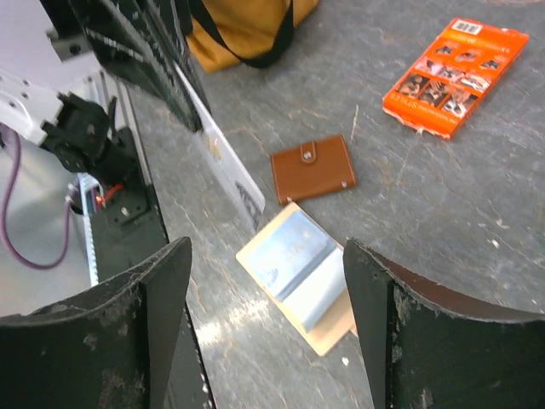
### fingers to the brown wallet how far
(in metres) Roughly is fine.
The Euclidean distance from the gripper fingertips to the brown wallet is 0.30 m.

